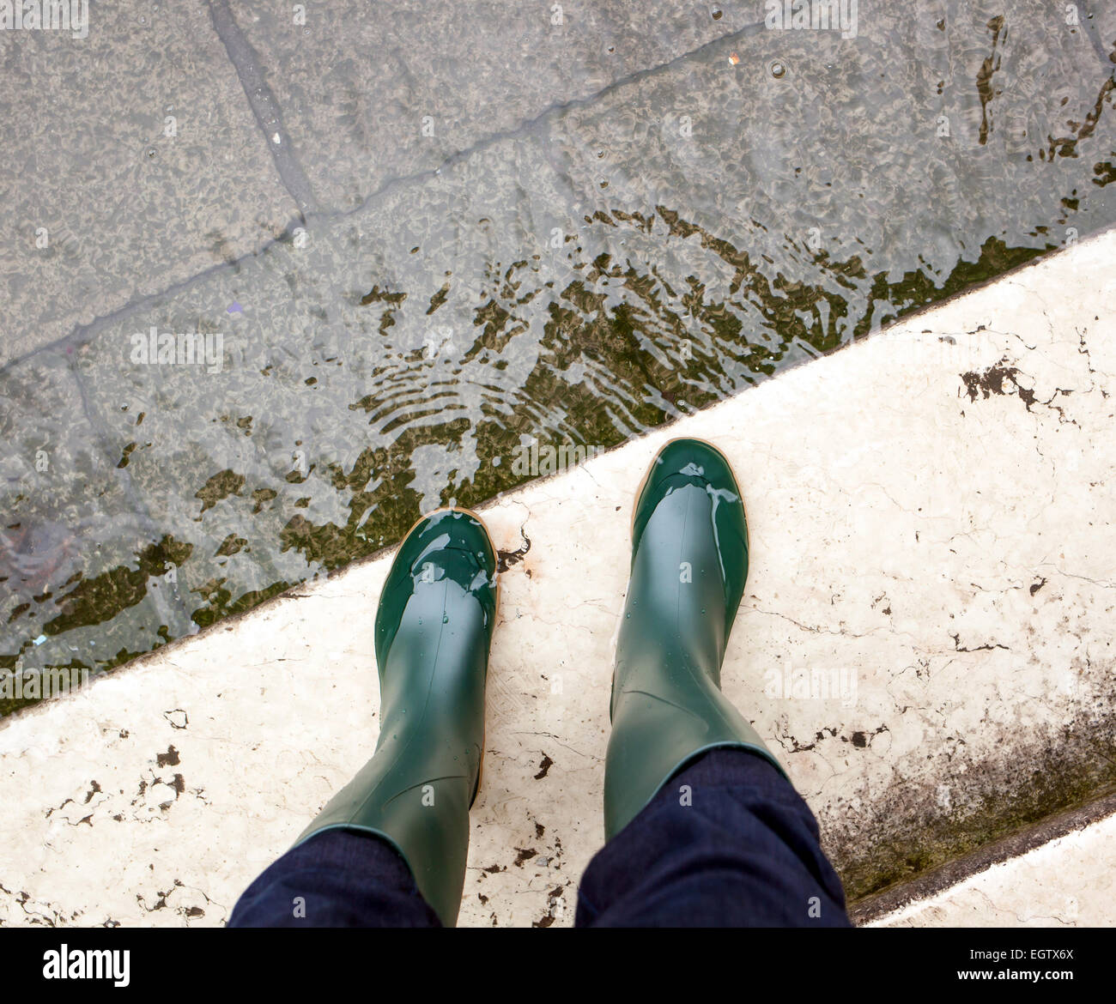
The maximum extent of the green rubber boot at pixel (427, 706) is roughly 34 centimeters.
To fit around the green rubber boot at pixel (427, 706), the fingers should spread 9 centimeters.
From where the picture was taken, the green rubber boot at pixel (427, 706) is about 75 centimeters away.
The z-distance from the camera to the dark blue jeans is 54 centimeters.
